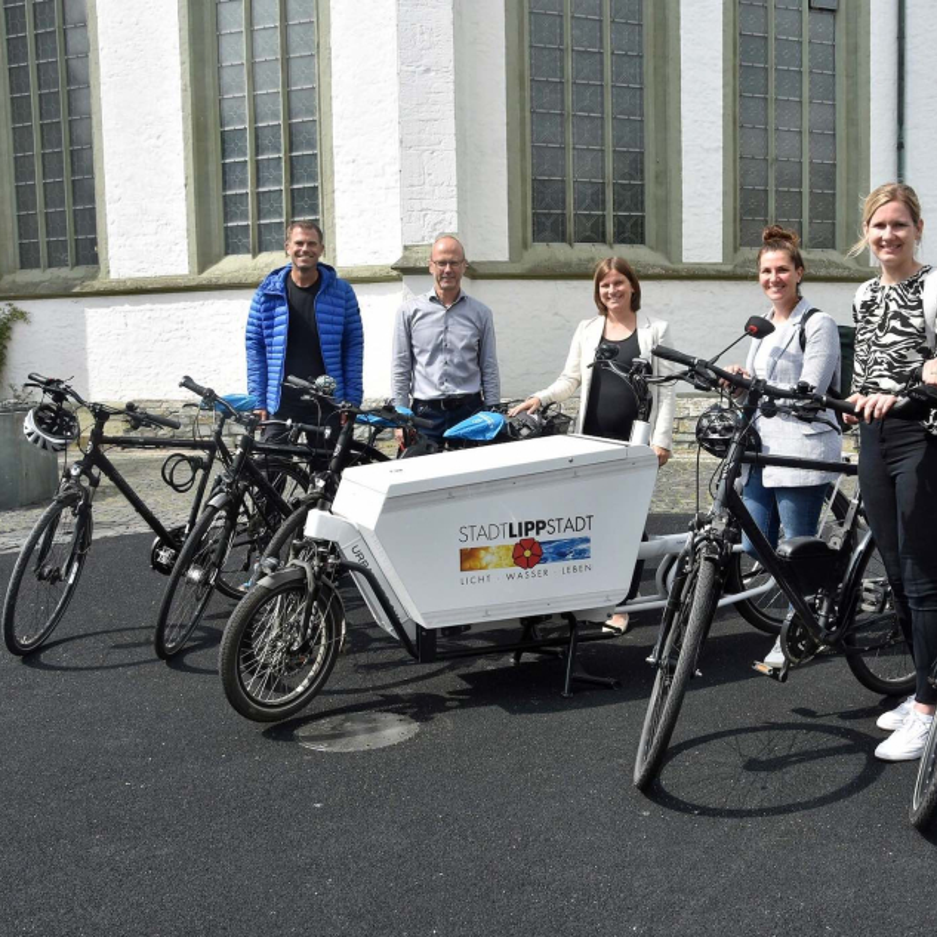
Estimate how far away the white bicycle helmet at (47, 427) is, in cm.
549.2
